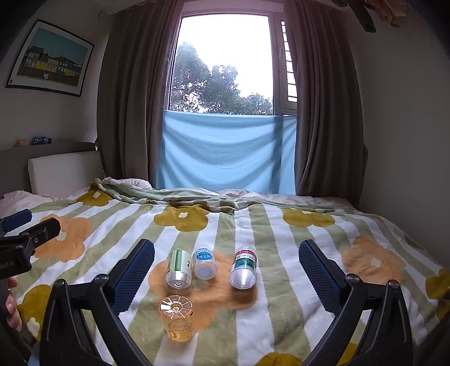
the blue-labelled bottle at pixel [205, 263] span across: 0.055 meters
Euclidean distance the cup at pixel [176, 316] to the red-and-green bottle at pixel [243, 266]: 0.186 meters
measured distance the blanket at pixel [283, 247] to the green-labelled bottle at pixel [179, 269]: 0.338 meters
